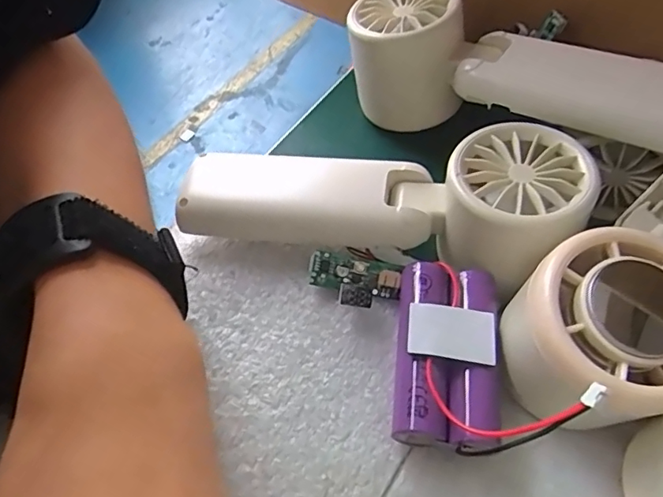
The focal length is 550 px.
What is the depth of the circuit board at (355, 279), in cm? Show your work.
Endpoints: (309, 272), (399, 290)
Physical size: about 3.7 cm
Size in the image = sqrt((399 - 309)^2 + (290 - 272)^2) = 92 px
Distance = focal length * physical size / size in the image = 550 * 3.7 / 92 = 22.1 cm
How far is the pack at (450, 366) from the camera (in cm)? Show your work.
Endpoints: (436, 263), (429, 446)
Physical size: about 6.6 cm
Size in the image = sqrt((436 - 429)^2 + (446 - 263)^2) = 183 px
Distance = focal length * physical size / size in the image = 550 * 6.6 / 183 = 19.8 cm
